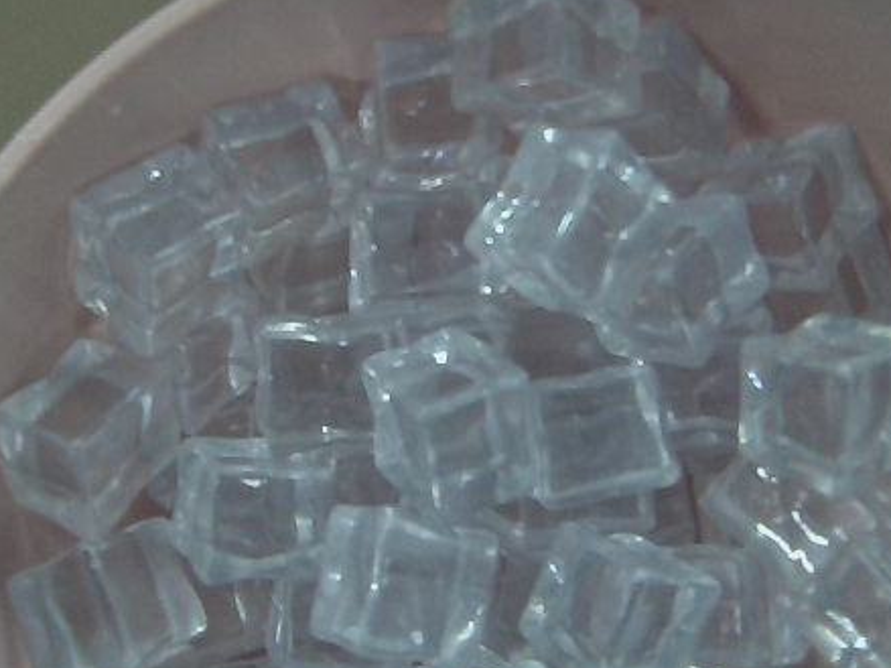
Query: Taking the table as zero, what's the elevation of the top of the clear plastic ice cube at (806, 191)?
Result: Measured up from the table, the highest point of the clear plastic ice cube at (806, 191) is at 6.7 centimetres.
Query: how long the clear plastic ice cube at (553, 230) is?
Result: The real-world length of the clear plastic ice cube at (553, 230) comes to approximately 3.0 centimetres.
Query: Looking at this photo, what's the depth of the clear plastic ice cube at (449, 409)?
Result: Looking through the camera, the clear plastic ice cube at (449, 409) is about 15.4 centimetres away.
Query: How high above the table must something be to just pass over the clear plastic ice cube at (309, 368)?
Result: The top of the clear plastic ice cube at (309, 368) is 6.0 centimetres above the table.
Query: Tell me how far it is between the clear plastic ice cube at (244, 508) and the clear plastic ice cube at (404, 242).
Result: The direct distance between the clear plastic ice cube at (244, 508) and the clear plastic ice cube at (404, 242) works out to 5.3 centimetres.
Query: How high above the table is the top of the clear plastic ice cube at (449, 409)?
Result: Measured up from the table, the highest point of the clear plastic ice cube at (449, 409) is at 6.5 centimetres.
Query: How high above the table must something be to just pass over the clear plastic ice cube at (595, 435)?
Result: The top of the clear plastic ice cube at (595, 435) is 6.5 centimetres above the table.
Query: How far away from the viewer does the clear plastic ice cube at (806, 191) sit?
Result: The clear plastic ice cube at (806, 191) sits 15.5 centimetres from the camera.
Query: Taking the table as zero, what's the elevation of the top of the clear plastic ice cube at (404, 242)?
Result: The top of the clear plastic ice cube at (404, 242) is 6.7 centimetres above the table.
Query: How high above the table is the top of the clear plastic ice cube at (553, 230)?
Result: The top of the clear plastic ice cube at (553, 230) is 7.3 centimetres above the table.
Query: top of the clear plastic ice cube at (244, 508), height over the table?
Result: The top of the clear plastic ice cube at (244, 508) is 5.7 centimetres above the table.
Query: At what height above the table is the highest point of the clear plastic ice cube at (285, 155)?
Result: Measured up from the table, the highest point of the clear plastic ice cube at (285, 155) is at 7.2 centimetres.
